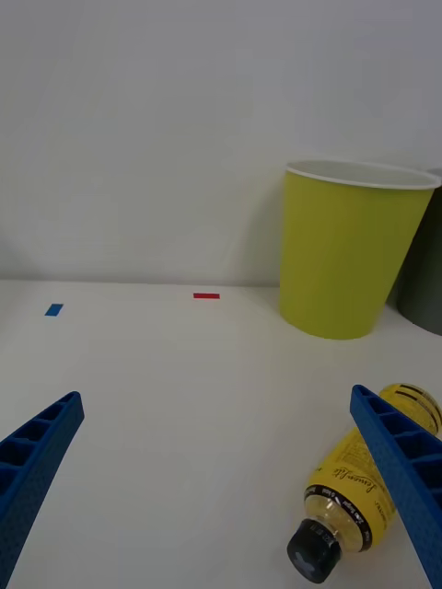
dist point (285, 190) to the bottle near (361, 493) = 0.37 m
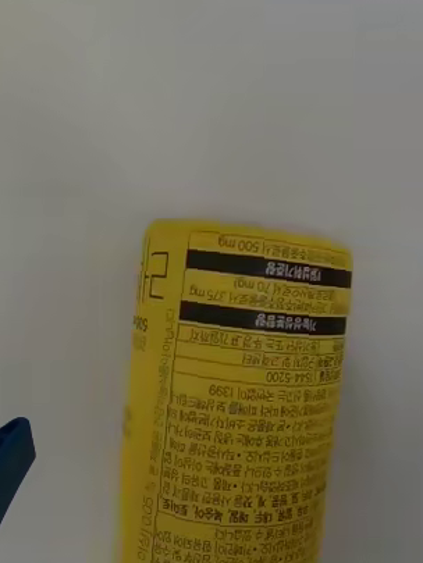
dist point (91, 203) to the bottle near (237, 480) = 0.11 m
